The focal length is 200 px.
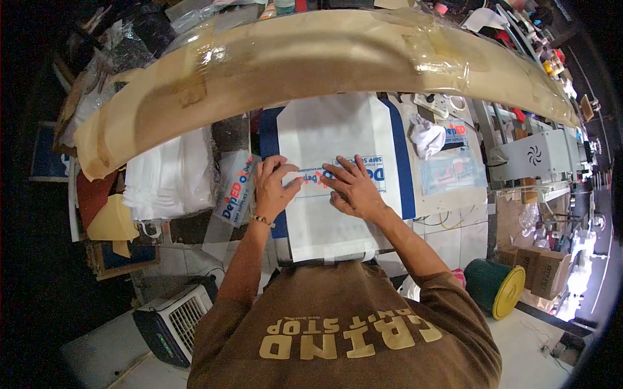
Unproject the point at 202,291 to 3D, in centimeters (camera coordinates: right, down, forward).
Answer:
(-76.7, 61.4, 99.8)

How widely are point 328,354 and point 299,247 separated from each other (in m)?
0.312

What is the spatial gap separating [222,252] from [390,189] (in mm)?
557

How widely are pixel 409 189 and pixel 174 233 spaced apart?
2.637 ft

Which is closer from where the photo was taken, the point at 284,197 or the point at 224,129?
the point at 284,197

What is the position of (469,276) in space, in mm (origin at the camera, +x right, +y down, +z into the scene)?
(1274, 702, 1280)

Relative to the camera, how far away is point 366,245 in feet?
1.605

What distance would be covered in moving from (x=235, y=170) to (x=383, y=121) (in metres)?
0.470

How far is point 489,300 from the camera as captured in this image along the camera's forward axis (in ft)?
3.325

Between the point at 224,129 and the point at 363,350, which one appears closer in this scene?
the point at 363,350

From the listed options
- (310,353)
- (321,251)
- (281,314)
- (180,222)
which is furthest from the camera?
(180,222)

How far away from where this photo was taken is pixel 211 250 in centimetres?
58.9

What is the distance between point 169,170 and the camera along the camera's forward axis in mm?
429

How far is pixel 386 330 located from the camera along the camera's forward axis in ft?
0.708

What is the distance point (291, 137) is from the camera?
476mm

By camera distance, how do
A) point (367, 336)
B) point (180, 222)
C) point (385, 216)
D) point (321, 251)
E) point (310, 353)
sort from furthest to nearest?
point (180, 222) → point (321, 251) → point (385, 216) → point (367, 336) → point (310, 353)

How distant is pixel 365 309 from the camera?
0.902 feet

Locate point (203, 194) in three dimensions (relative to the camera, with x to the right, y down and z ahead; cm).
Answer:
(-36.4, -0.4, 53.2)

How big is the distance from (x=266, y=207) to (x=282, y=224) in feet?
0.312

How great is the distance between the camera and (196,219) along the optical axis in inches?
23.30

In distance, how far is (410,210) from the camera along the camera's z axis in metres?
0.496

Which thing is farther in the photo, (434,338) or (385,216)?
(385,216)

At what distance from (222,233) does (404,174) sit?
0.585 meters
